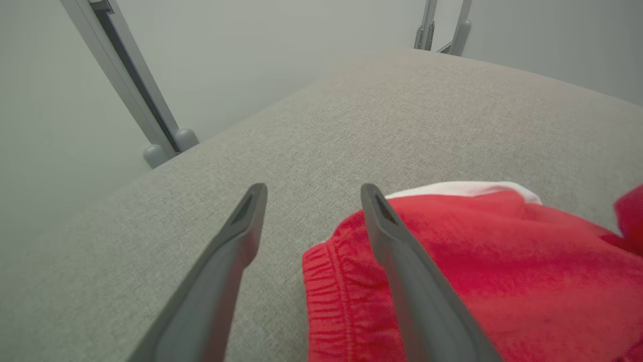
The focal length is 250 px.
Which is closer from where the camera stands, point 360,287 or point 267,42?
point 360,287

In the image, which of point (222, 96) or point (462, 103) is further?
point (222, 96)

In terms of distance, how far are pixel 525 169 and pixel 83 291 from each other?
1.152 ft

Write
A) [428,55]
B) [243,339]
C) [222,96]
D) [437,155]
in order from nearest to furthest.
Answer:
[243,339], [437,155], [428,55], [222,96]

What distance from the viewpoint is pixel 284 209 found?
191 millimetres

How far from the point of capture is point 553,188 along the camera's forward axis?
7.56 inches

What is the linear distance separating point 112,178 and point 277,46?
17.77 inches

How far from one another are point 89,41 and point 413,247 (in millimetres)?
524

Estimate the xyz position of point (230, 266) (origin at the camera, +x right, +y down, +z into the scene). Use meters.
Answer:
(-0.025, 0.025, 0.068)

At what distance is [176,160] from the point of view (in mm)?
269

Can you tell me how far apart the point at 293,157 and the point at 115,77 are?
1.272 feet

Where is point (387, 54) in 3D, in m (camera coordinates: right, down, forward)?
(0.119, -0.218, 0.434)

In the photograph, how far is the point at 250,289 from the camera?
149mm

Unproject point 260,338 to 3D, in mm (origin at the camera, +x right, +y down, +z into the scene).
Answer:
(-32, 87, 130)

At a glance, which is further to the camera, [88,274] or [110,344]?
[88,274]

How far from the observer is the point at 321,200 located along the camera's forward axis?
194 mm

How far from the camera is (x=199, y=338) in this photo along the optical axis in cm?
5.3

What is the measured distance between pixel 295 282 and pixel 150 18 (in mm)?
489

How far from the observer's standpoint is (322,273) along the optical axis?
108 mm

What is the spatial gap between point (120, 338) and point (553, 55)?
104.9 centimetres

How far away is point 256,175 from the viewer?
0.22 meters

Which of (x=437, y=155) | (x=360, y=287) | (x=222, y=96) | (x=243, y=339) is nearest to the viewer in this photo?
(x=360, y=287)

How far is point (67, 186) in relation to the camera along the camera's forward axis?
1.346ft
